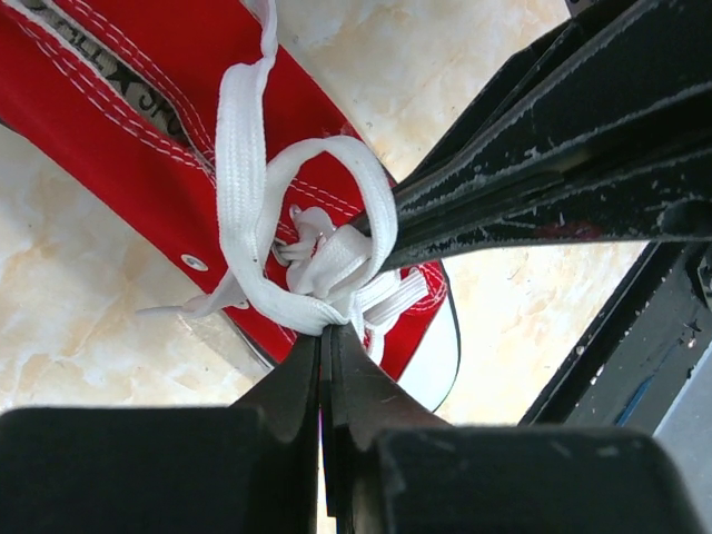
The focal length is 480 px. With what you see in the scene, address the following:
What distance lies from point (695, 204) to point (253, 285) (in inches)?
3.46

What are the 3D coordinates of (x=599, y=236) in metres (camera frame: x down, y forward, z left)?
(-0.006, 0.098, -0.048)

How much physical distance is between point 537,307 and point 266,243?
23.6cm

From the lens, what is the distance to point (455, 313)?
0.854 ft

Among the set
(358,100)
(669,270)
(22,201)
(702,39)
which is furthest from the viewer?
(669,270)

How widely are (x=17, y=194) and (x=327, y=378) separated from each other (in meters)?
0.121

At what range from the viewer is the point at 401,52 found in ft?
0.697

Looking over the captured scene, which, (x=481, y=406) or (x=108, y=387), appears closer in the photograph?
(x=108, y=387)

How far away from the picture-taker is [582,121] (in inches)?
3.57

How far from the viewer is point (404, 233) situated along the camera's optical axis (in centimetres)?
12.0

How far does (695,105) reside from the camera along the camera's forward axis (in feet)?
0.285

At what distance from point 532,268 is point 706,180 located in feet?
0.717

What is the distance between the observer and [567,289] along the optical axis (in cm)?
32.2

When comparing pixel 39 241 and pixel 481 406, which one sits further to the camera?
pixel 481 406

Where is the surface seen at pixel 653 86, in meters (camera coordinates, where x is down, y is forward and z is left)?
(-0.030, 0.082, -0.049)

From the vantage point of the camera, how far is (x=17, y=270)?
0.149 metres

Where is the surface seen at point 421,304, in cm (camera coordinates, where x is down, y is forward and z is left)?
(1.5, 19.6, -2.6)

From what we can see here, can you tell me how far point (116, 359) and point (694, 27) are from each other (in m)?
0.184

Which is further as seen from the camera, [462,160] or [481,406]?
[481,406]

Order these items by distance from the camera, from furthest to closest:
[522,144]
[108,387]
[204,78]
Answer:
1. [108,387]
2. [204,78]
3. [522,144]

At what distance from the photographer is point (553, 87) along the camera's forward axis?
0.091 meters

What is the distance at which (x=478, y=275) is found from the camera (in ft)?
0.891

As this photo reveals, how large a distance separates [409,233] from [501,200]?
2.4 centimetres
